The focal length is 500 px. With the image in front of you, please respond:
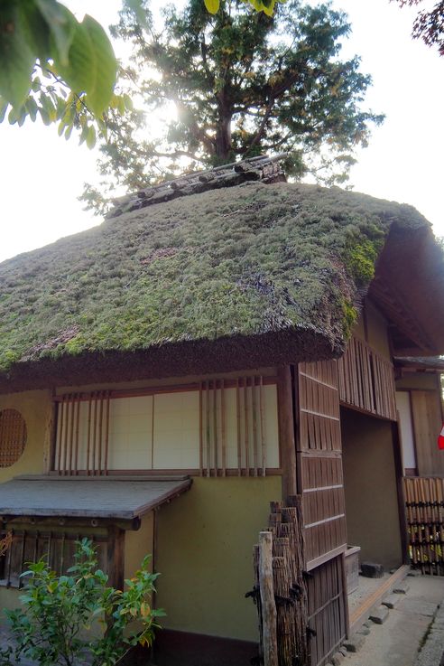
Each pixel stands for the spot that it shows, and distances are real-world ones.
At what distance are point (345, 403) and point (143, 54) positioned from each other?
11.8m

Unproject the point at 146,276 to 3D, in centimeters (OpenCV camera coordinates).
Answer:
(-76, -56, 502)

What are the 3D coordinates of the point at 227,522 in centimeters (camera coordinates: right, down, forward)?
(5, 159, 418)

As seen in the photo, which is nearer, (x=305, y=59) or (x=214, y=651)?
(x=214, y=651)

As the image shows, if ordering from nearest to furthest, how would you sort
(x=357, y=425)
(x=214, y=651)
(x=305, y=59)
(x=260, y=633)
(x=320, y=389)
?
(x=260, y=633), (x=214, y=651), (x=320, y=389), (x=357, y=425), (x=305, y=59)

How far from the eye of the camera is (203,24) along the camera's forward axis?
12.4m

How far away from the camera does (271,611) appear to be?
9.53 ft

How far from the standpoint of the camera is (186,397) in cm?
462

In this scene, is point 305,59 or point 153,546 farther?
point 305,59

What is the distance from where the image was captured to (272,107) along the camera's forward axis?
1342 centimetres

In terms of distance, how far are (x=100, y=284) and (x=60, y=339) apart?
950mm

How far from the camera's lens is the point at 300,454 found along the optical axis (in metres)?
4.13

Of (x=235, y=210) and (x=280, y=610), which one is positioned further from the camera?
(x=235, y=210)

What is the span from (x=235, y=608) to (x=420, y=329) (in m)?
5.19

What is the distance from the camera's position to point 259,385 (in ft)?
14.1

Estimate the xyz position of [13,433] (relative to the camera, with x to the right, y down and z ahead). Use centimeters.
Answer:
(-236, 113, 564)

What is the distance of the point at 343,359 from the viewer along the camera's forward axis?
5723 mm

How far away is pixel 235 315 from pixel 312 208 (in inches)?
74.6

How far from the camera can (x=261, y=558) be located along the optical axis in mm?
3010

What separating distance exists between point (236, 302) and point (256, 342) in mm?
457

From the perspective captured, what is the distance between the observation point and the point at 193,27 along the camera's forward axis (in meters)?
12.5

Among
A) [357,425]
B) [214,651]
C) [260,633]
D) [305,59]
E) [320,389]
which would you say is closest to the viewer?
[260,633]

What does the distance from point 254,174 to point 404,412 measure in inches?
211
